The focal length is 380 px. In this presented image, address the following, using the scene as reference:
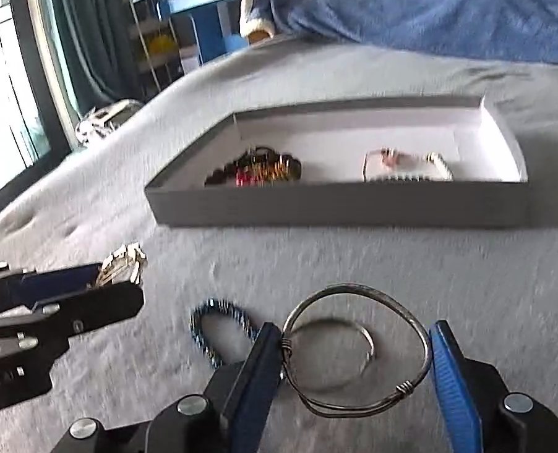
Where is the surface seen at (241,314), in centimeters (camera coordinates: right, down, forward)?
(-2.2, 4.9, 21.2)

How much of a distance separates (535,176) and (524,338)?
0.181m

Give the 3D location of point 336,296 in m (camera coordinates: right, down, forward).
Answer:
(0.032, 0.040, 0.211)

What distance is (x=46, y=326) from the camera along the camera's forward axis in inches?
4.82

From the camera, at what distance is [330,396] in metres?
0.159

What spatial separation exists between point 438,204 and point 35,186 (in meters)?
0.550

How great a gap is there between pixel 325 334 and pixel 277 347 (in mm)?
83

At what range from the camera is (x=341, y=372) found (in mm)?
169

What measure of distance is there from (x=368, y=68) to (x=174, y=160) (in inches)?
18.94

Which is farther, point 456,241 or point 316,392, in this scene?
point 456,241

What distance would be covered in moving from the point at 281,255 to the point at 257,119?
240 millimetres

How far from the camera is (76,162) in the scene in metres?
0.522

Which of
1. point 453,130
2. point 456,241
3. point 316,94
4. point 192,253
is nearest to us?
point 456,241

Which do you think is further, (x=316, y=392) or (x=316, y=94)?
(x=316, y=94)

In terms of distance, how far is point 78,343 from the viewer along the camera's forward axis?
224mm

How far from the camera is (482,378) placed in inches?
3.08

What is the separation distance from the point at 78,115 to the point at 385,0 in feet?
5.531

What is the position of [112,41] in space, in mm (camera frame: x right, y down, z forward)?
(-991, -1040, 1848)

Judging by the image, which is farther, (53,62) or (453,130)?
(53,62)

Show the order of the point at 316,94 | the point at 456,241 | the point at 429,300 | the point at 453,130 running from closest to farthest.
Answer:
the point at 429,300 → the point at 456,241 → the point at 453,130 → the point at 316,94

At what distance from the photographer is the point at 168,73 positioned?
2.186m

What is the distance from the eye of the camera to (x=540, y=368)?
13.7cm

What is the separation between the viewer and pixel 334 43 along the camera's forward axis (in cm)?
98.7
